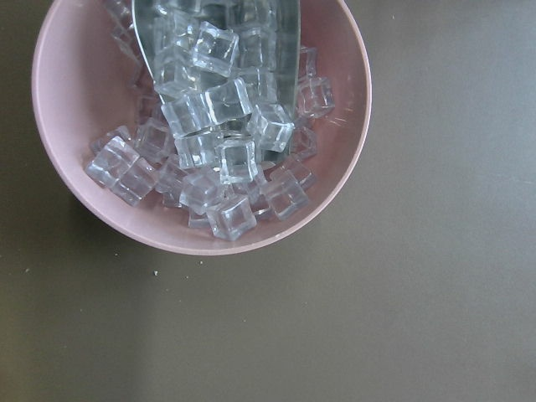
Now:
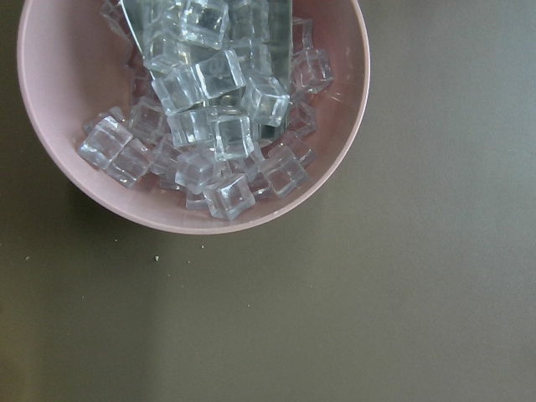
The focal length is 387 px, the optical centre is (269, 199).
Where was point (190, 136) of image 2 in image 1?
[197, 160]
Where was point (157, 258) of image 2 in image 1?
[155, 273]
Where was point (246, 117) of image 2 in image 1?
[251, 142]
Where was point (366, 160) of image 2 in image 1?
[362, 182]
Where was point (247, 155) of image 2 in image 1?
[251, 179]
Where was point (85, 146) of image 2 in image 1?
[93, 165]
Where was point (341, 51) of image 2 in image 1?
[343, 80]
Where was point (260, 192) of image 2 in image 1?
[260, 212]
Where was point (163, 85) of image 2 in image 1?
[172, 108]
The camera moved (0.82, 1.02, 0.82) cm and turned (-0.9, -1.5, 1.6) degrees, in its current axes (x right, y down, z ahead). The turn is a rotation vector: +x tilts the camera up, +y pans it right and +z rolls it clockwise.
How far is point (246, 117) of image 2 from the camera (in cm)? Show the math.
In image 1: (251, 142)
Lens distortion: small
Corrected for the turn = (251, 142) rotated by (0.9, 1.5, -1.6) degrees = (259, 136)
Disparity in y = 136 - 117 = 19 px
Pixels from centre = 136 - 199 = -63 px
Depth = (focal length * move down - pixels from centre * move ahead) / disparity = (387 * 1.02 - (-63) * 0.82) / 19 = (394.74 - (-51.66)) / 19 = 446.4 / 19 = 23.5 cm
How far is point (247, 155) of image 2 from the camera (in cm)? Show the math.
In image 1: (251, 179)
Lens distortion: small
Corrected for the turn = (251, 179) rotated by (0.9, 1.5, -1.6) degrees = (260, 173)
Disparity in y = 173 - 155 = 18 px
Pixels from centre = 173 - 199 = -26 px
Depth = (focal length * move down - pixels from centre * move ahead) / disparity = (387 * 1.02 - (-26) * 0.82) / 18 = (394.74 - (-21.32)) / 18 = 416.06 / 18 = 23.1 cm
